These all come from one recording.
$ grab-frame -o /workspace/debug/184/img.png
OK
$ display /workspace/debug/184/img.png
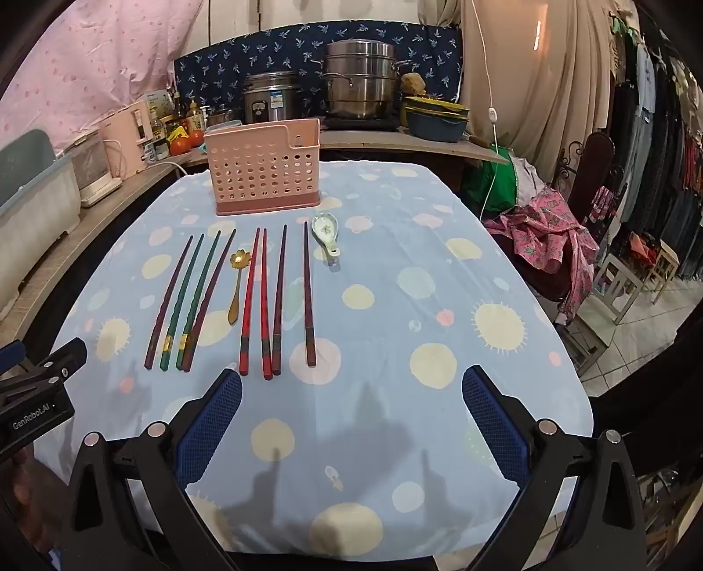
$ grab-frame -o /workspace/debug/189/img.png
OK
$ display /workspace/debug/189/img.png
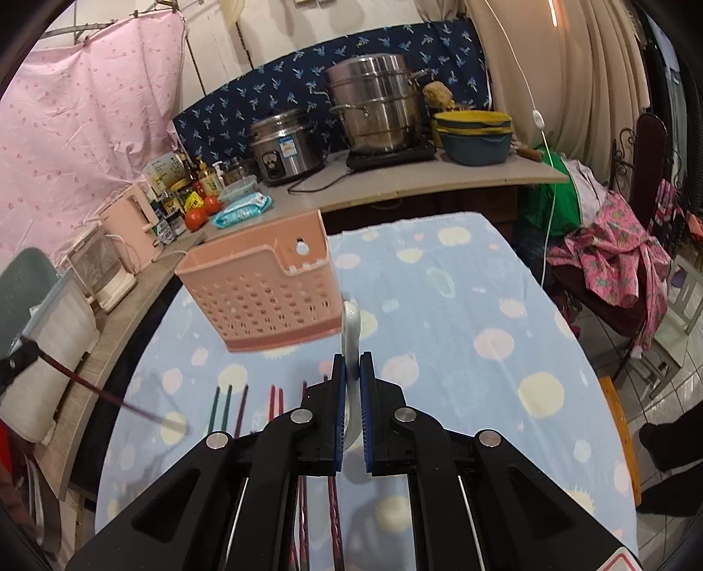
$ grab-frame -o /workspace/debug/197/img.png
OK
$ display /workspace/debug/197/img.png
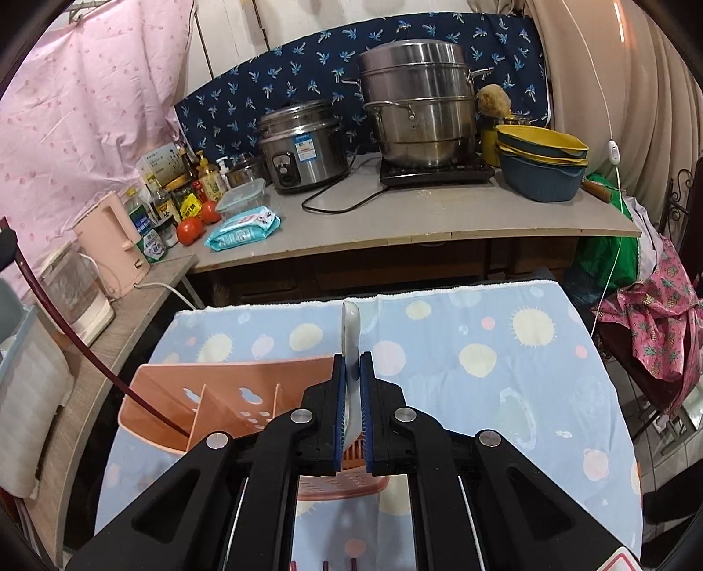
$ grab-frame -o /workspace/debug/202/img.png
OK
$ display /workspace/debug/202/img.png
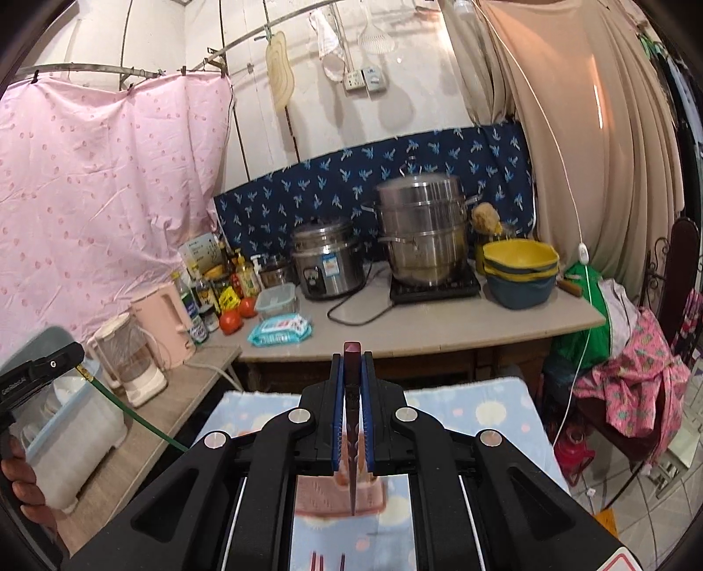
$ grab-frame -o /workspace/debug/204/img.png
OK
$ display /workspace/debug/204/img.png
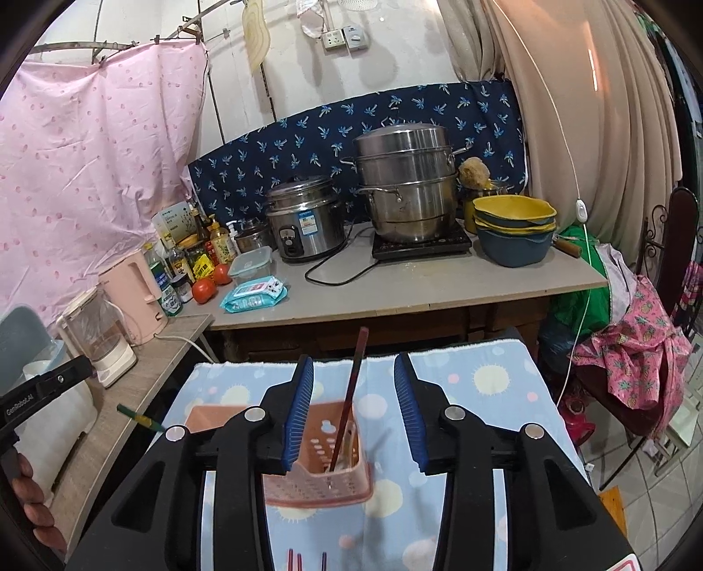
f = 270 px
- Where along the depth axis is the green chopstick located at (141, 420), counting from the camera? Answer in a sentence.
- The depth is 18.0 cm.
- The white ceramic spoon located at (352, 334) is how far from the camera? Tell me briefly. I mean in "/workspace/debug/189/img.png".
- Maybe 11.4 cm.
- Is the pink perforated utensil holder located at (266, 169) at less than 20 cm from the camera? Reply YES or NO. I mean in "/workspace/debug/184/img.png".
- NO
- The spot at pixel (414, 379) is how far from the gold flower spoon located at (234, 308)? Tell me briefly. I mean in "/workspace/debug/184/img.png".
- Roughly 19.4 cm in a straight line.
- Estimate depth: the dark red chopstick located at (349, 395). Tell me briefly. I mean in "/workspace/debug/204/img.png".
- Roughly 23.8 cm from the viewpoint.
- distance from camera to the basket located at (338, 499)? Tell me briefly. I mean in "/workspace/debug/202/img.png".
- Roughly 27.9 cm.
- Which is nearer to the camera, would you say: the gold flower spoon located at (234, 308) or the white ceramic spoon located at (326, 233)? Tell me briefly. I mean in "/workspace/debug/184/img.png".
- Closer: the gold flower spoon
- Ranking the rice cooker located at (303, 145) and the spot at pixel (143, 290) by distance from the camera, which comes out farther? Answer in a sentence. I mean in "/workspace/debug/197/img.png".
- That would be the rice cooker located at (303, 145).
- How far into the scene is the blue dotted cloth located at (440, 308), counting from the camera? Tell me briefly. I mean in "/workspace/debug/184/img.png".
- Roughly 28.0 cm.
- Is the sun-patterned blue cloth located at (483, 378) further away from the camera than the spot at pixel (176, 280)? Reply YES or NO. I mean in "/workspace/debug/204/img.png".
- NO
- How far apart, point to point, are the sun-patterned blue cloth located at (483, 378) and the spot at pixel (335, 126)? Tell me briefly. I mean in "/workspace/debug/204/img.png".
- Approximately 96.0 cm.
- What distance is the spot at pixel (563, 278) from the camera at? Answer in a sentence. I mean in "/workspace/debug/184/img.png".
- I'd say 75.1 cm.
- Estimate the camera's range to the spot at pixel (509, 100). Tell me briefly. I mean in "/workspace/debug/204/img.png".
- Approximately 69.5 cm.
